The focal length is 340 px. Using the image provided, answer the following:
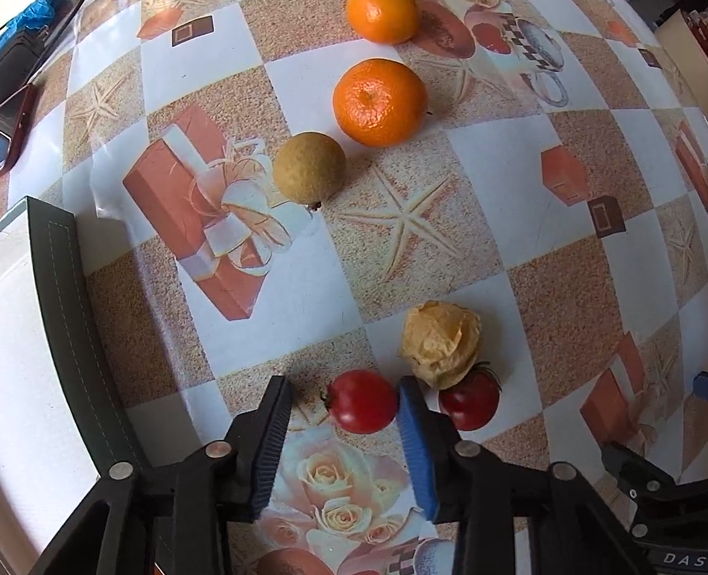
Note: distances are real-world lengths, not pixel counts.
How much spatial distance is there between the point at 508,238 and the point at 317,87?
0.108 meters

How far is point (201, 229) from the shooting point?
12.5 centimetres

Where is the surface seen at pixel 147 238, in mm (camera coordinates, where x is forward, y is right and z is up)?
(124, -89, 22)

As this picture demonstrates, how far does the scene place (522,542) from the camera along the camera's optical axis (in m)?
0.123

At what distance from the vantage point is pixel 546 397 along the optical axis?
12.8 cm

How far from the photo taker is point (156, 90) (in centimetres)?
12.9

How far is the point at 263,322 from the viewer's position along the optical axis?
12.4 cm

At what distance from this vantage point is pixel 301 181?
0.108 metres

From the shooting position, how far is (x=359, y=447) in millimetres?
123

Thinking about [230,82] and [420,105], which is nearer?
[420,105]

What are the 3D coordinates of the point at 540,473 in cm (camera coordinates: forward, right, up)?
(6.6, 4.9, -4.7)

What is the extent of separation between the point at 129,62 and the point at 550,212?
0.243 m

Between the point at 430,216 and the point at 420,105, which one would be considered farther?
the point at 430,216

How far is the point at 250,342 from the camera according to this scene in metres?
0.124

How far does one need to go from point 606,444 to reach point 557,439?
0.042 metres

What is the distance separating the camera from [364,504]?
121 millimetres

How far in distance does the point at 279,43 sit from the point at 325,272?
0.402 feet

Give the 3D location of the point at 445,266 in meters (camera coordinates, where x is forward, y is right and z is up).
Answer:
(0.129, 0.036, 0.008)

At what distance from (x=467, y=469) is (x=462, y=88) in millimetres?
158

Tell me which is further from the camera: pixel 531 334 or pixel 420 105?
pixel 531 334

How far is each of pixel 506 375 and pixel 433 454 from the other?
6.9cm
